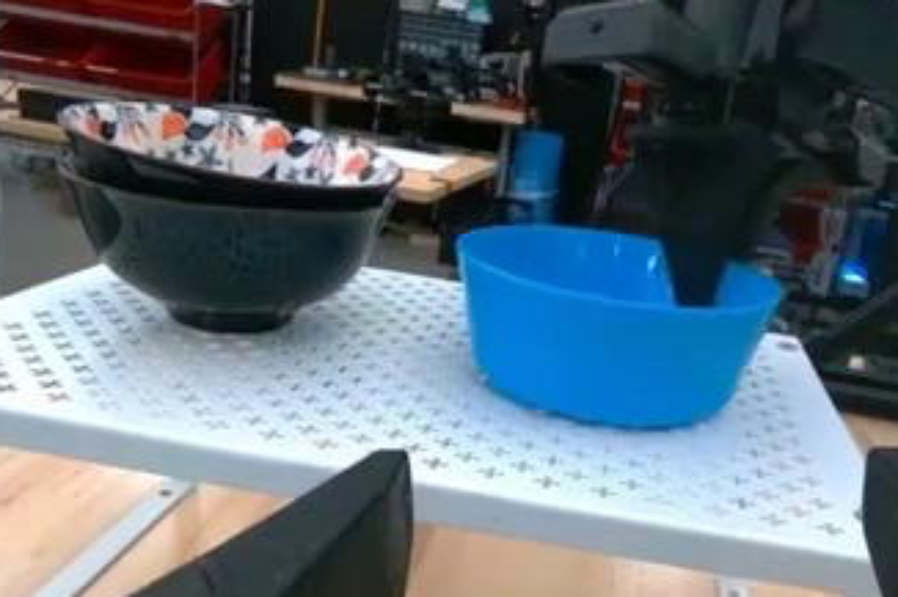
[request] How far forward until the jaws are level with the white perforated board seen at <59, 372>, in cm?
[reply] 15.4 cm along the approach axis.
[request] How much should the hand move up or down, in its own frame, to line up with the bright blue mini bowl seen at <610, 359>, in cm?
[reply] Move the gripper 4.5 cm down.
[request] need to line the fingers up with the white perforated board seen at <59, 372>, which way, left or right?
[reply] Easy: left.
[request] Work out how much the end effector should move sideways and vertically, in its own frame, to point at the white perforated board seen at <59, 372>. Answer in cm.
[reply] Shift 16.6 cm left and 4.6 cm down.
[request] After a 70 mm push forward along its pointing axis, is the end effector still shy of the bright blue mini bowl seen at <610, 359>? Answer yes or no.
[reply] yes
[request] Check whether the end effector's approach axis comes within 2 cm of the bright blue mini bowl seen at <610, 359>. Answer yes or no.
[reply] no
